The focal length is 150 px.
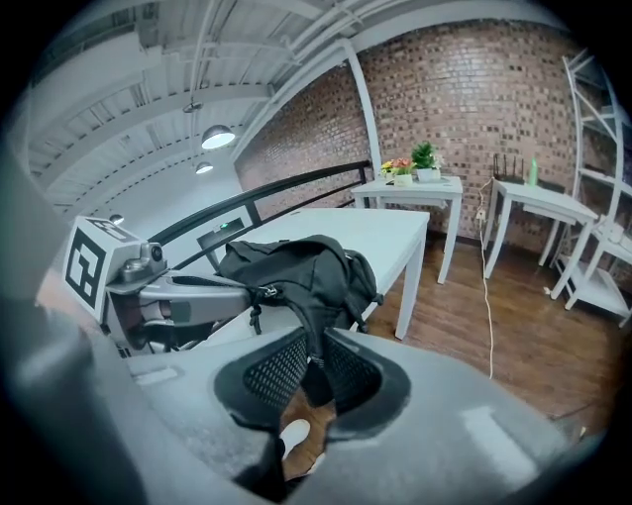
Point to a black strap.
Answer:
[314, 311]

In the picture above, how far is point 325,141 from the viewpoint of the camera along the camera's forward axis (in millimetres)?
1952

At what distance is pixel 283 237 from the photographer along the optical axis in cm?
58.3

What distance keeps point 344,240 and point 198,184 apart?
5907mm

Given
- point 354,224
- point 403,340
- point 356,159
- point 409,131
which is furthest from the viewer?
point 356,159

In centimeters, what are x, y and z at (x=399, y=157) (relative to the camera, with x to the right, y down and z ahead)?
(94.7, -107.9, 139.7)

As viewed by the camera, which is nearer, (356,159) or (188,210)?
(356,159)

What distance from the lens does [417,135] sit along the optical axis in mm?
1126

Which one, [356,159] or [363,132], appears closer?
[363,132]

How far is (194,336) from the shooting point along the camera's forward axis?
0.119m

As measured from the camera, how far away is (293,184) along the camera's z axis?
1.119 m

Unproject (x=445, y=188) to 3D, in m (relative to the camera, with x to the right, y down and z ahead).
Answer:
(0.766, -0.382, 0.679)

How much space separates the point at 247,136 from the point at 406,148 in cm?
382.4

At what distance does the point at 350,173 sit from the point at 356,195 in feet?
3.509

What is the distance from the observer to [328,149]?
6.557 ft

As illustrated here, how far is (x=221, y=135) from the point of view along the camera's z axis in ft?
5.036

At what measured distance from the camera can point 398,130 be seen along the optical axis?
1228 millimetres

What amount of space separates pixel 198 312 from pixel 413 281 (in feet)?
2.292
